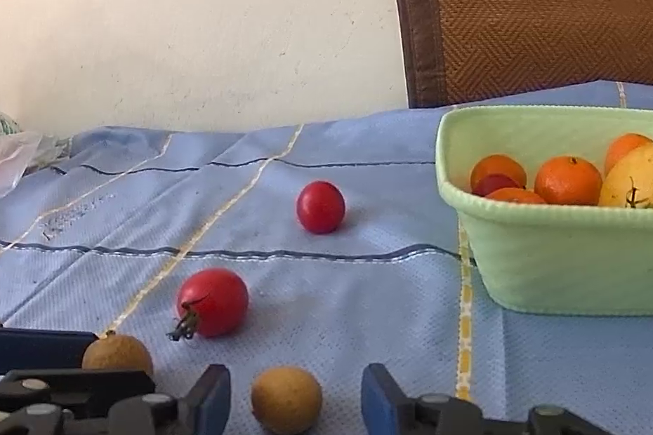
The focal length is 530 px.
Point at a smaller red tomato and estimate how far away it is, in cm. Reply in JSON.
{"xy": [320, 206], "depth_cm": 28.9}
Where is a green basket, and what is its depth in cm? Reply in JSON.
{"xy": [622, 266], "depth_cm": 16.7}
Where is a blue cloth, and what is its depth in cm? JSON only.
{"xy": [622, 385], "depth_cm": 15.4}
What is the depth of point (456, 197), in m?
0.180
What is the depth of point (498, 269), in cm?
19.3
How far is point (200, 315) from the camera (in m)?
0.209
